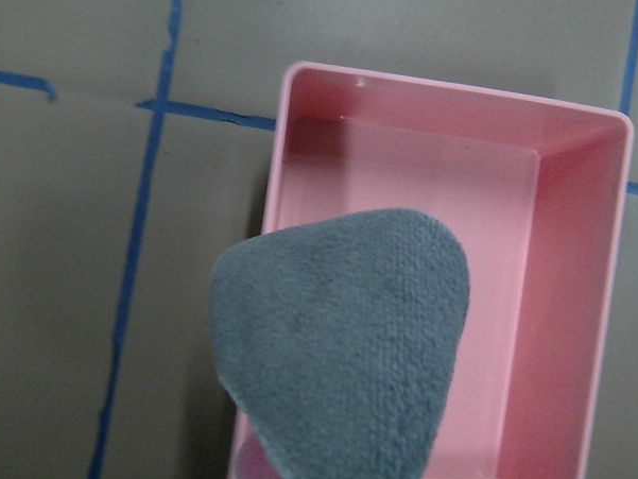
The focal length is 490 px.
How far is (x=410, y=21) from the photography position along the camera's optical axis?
1.377 ft

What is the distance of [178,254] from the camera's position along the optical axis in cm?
40.5

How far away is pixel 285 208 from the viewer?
41.1 centimetres

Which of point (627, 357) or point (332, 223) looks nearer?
point (332, 223)

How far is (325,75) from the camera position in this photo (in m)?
0.324

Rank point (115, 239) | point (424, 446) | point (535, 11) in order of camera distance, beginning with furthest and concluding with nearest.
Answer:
point (535, 11), point (115, 239), point (424, 446)

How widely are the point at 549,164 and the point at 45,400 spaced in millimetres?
466

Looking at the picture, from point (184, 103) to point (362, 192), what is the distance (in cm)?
16.4

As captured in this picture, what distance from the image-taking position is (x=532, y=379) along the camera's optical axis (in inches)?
16.34

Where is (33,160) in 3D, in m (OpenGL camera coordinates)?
(-0.226, 0.062, -0.391)

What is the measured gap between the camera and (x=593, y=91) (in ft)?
1.440

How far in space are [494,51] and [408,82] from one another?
154 mm

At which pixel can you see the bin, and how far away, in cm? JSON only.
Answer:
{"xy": [559, 302], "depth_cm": 39.2}

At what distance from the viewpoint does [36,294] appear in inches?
15.55

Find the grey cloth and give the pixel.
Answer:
[349, 344]

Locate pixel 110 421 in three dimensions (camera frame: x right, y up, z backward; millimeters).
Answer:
(-170, -148, -405)

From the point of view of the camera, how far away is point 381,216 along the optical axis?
6.81 inches

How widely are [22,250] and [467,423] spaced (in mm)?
401
